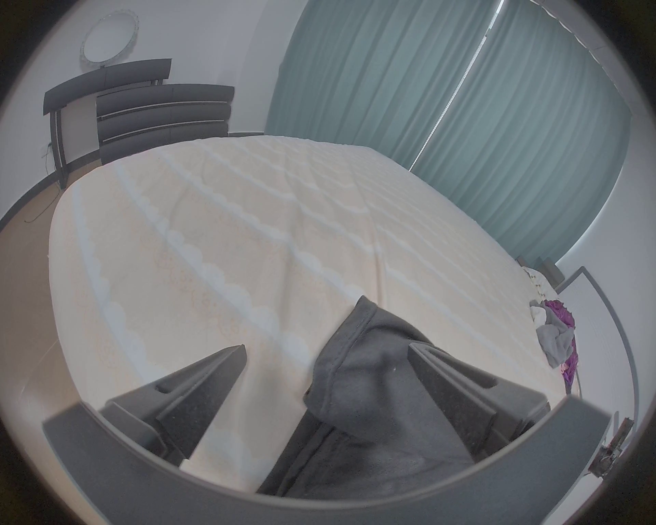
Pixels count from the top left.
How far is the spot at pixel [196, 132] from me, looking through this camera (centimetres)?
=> 109.3 cm
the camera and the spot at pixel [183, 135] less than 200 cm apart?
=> yes
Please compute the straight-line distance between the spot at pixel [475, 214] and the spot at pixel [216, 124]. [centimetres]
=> 244.4 cm
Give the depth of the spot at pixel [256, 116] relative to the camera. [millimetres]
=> 1505 mm
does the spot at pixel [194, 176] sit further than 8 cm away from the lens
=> yes
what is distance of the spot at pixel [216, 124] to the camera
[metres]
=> 1.203 m
